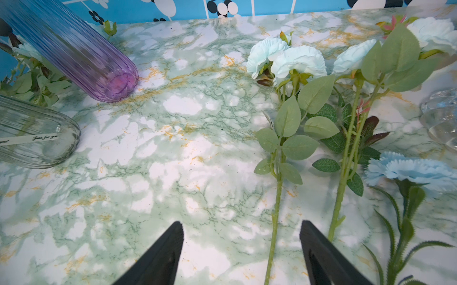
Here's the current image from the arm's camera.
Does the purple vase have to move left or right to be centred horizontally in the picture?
right
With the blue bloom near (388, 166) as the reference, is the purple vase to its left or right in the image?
left
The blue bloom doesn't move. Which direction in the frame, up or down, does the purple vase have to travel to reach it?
down
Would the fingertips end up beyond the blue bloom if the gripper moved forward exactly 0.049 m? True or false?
false
